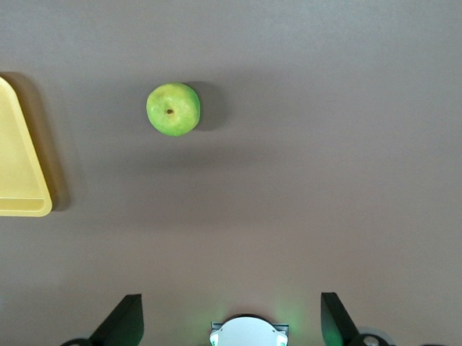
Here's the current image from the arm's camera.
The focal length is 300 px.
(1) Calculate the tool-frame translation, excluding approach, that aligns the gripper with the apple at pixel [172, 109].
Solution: 10.3 centimeters left / 14.2 centimeters up
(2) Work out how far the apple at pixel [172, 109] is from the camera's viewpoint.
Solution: 44.1 centimeters
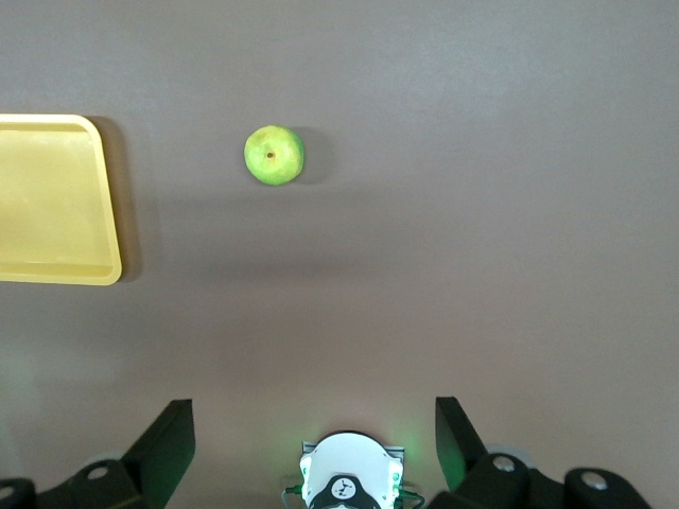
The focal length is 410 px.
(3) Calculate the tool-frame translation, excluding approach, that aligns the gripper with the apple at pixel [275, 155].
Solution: 7.2 centimeters left / 14.7 centimeters up
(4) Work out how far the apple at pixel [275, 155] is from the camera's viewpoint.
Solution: 53.2 centimeters
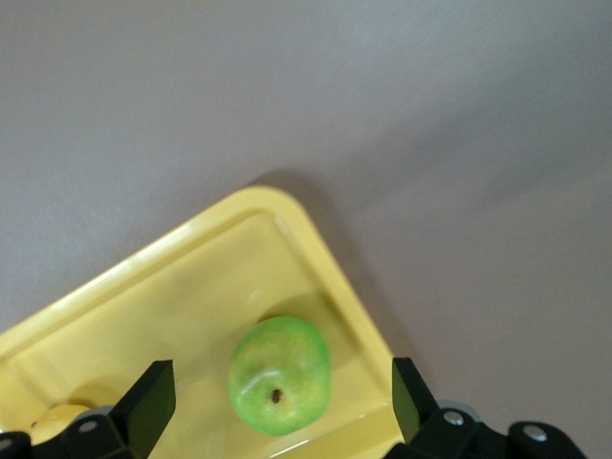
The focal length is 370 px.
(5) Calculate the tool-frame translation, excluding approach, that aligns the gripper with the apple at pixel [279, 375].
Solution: 0.8 centimeters left / 4.9 centimeters down
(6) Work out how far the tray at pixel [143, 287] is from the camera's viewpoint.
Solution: 30.3 centimeters
